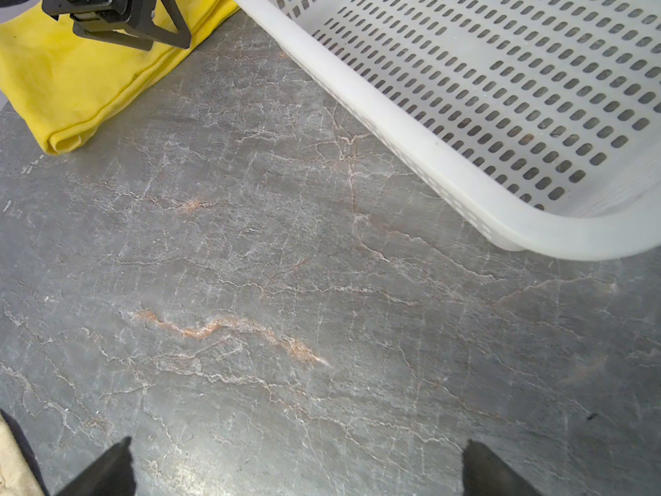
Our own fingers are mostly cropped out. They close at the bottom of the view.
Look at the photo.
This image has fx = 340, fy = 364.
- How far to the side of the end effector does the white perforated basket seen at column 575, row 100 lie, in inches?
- right 7.5 in
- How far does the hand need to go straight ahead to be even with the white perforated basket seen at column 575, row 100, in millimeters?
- 194 mm
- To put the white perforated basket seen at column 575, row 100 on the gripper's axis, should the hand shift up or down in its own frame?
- up
